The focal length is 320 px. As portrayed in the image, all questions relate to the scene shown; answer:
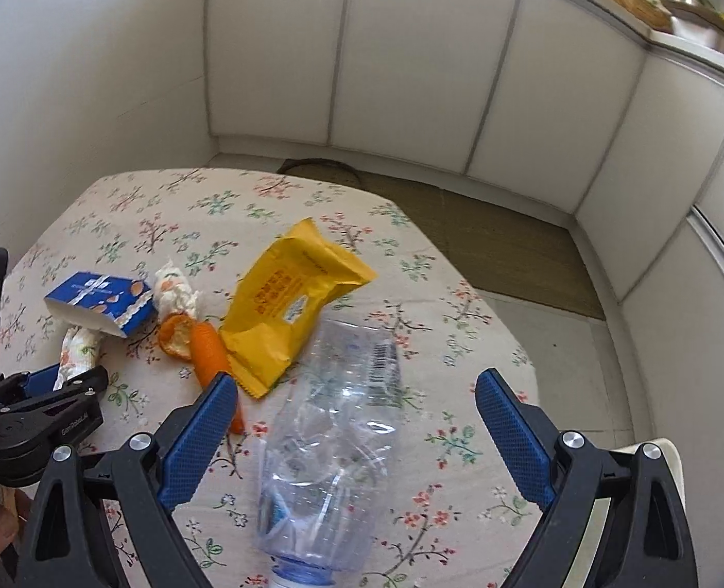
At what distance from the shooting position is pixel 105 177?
35.2 cm

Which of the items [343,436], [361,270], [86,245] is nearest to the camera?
[343,436]

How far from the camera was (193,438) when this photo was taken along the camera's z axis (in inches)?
2.88

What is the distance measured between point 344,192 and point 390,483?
310mm

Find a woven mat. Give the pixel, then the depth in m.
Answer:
[492, 248], 0.780 m

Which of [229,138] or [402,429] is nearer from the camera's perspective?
[402,429]

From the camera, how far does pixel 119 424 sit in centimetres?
16.4

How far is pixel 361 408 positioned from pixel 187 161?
917 mm

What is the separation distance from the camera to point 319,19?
559 millimetres

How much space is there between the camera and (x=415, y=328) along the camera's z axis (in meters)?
0.26

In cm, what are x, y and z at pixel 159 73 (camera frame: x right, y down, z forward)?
(-48.9, -53.3, 51.0)

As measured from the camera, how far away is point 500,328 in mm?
293

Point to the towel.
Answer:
[80, 346]

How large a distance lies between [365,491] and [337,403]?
0.06 metres

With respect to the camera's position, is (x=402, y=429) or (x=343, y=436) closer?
(x=343, y=436)

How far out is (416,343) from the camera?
250mm

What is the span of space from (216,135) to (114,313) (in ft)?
2.96

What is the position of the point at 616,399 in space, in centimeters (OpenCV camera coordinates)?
(58.6, 24.5, 52.4)

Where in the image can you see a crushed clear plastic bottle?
(332, 444)

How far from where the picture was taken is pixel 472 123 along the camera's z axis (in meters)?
0.72
